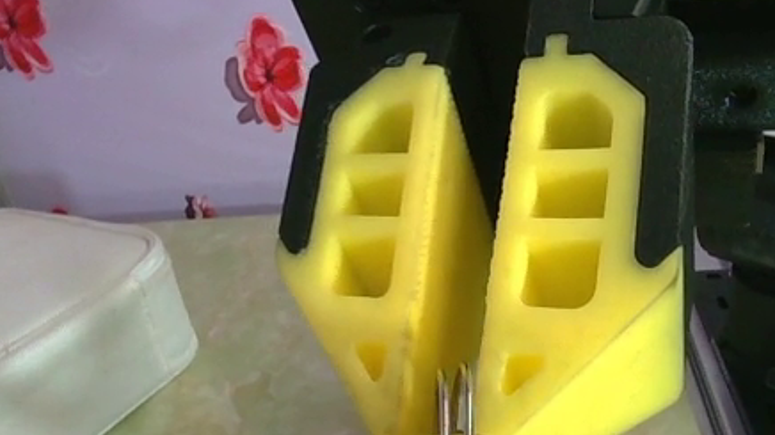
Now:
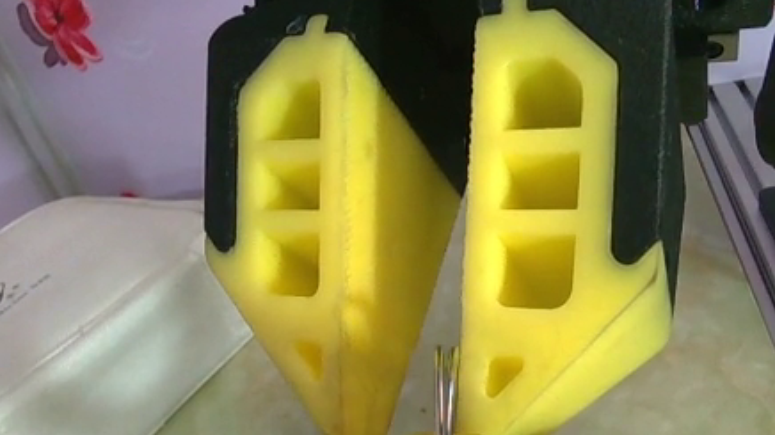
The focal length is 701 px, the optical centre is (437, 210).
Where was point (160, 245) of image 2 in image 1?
[100, 268]
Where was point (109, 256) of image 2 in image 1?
[43, 274]
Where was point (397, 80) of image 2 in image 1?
moved
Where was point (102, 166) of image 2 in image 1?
[35, 178]
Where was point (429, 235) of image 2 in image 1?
moved
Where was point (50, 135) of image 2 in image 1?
out of view
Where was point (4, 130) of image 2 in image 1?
out of view
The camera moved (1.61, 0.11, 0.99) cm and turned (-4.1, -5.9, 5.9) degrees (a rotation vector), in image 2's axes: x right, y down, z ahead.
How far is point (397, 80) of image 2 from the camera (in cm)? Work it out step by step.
Match in image 1: it moved, so can't triangulate
Depth by eye ≈ 12.4 cm
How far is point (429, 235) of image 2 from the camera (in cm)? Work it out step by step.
Match in image 1: it moved, so can't triangulate
Depth by eye ≈ 13.6 cm
